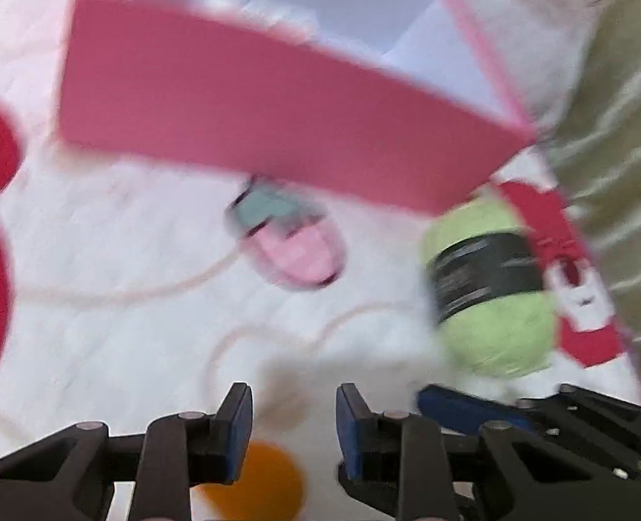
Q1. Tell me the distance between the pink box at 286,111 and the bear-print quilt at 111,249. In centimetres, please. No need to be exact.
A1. 12 centimeters.

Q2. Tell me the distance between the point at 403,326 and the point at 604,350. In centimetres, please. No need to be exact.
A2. 25 centimeters.

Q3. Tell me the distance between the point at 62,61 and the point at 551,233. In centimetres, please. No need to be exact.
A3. 43 centimeters.

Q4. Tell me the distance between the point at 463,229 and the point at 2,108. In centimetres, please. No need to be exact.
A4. 29 centimeters.

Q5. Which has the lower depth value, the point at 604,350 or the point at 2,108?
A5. The point at 2,108.

